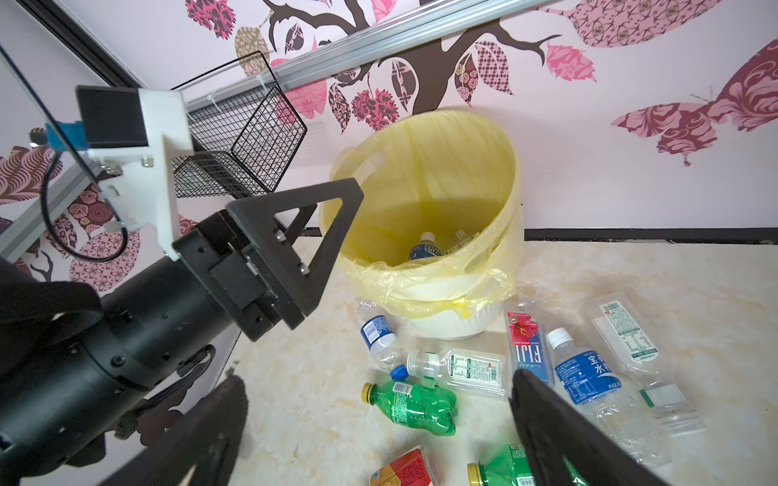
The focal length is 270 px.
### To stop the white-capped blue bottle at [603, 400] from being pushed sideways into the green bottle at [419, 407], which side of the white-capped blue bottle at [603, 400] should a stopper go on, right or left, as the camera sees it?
left

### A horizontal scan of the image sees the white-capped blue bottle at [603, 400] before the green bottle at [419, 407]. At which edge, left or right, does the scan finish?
left

